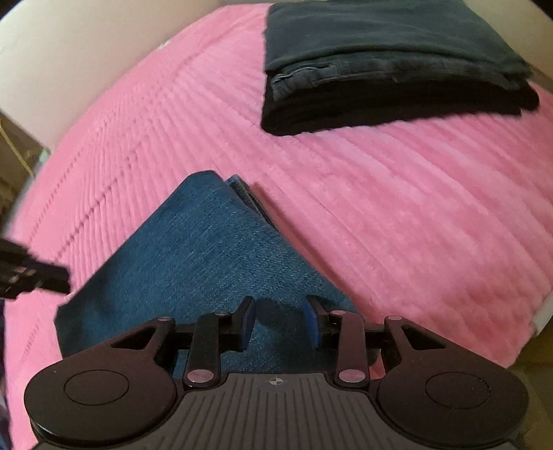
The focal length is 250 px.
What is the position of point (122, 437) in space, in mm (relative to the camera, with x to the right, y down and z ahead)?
(-29, 38, 33)

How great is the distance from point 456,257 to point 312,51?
0.200m

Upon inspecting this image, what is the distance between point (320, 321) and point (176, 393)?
65 mm

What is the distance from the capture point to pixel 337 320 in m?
0.095

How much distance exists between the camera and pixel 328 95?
7.84 inches

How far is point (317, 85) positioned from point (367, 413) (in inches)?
8.79

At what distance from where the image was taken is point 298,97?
20.6 centimetres

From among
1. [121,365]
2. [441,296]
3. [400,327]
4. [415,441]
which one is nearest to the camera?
[415,441]

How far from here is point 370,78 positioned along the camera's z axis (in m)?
0.170

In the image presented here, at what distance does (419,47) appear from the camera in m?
0.141

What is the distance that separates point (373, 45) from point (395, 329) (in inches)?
8.32

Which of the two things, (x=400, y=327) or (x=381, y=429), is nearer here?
(x=381, y=429)

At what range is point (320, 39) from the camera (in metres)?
0.180

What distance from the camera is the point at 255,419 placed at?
0.146ft

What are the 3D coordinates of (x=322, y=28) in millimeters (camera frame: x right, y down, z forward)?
(50, -207, 185)

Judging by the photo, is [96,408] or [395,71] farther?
[395,71]

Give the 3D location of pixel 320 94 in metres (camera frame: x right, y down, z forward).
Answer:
(0.044, -0.130, 0.199)

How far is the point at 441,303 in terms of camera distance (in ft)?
0.477

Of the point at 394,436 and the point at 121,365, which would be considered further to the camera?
the point at 121,365

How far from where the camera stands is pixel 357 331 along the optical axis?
82 mm

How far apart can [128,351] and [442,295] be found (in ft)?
0.595

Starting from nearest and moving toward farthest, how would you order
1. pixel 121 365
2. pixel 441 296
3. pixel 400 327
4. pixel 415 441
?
1. pixel 415 441
2. pixel 121 365
3. pixel 400 327
4. pixel 441 296

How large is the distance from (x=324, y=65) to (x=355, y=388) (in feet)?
0.718
